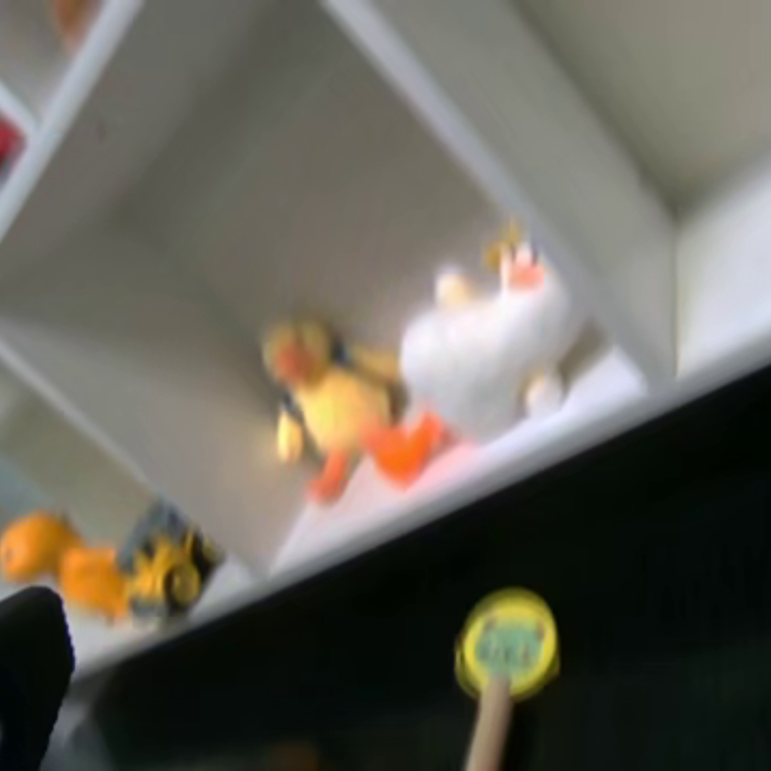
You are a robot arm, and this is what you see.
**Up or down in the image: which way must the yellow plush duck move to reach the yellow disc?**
down

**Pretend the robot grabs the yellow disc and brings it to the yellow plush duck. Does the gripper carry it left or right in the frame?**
left

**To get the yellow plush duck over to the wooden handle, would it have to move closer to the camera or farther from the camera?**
closer

